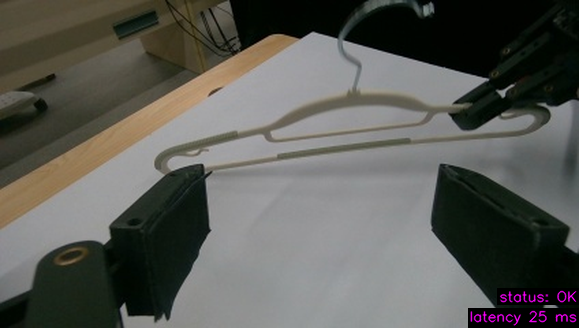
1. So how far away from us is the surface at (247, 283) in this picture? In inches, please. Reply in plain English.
Looks like 10.2 in.
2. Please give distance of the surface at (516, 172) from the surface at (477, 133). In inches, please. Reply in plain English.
Around 2.5 in, point to point.
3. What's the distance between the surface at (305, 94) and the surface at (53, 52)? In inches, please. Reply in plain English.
Straight line: 45.8 in.
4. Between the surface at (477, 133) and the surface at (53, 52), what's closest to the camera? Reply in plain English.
The surface at (477, 133), it seems.
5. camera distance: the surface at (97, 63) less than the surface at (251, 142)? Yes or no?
no
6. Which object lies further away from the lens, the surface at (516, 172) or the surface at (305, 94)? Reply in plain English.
Probably the surface at (305, 94).
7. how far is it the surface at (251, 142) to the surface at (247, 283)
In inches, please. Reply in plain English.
Estimated: 7.2 in.
